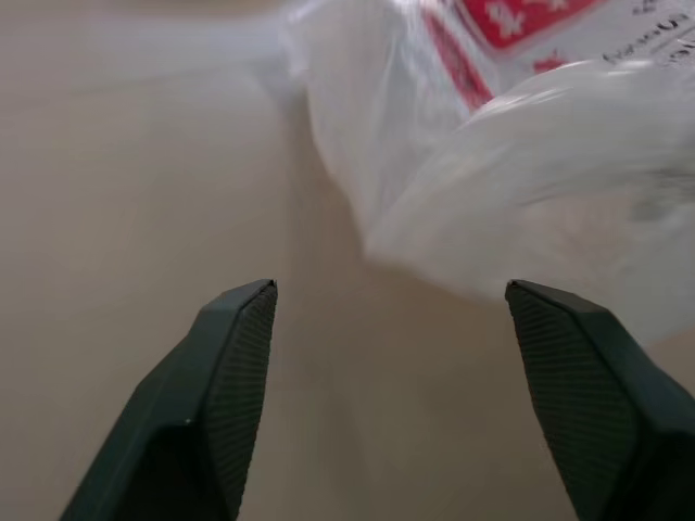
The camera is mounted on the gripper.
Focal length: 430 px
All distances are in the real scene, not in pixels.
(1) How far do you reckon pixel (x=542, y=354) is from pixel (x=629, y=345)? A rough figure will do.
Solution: In the real scene, pixel (x=542, y=354) and pixel (x=629, y=345) are separated by 20 mm, point to point.
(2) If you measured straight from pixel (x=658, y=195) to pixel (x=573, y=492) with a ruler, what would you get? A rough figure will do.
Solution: distance from pixel (x=658, y=195) to pixel (x=573, y=492) is roughly 67 mm
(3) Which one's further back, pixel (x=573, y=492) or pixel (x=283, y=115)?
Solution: Measured from the camera, the farther of pixel (x=573, y=492) and pixel (x=283, y=115) is pixel (x=283, y=115).
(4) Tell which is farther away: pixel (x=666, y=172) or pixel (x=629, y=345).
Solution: Of pixel (x=666, y=172) and pixel (x=629, y=345), the camera is farther from pixel (x=666, y=172).
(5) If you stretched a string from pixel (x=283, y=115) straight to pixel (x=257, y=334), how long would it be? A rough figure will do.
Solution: The Euclidean distance from pixel (x=283, y=115) to pixel (x=257, y=334) measures 189 mm.
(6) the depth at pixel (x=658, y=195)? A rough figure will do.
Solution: The distance between the lens and pixel (x=658, y=195) is 92 mm.
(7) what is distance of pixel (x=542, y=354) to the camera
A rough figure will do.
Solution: In camera coordinates, pixel (x=542, y=354) has a depth of 85 mm.
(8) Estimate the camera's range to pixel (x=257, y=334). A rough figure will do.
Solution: The scene depth at pixel (x=257, y=334) is 84 mm.
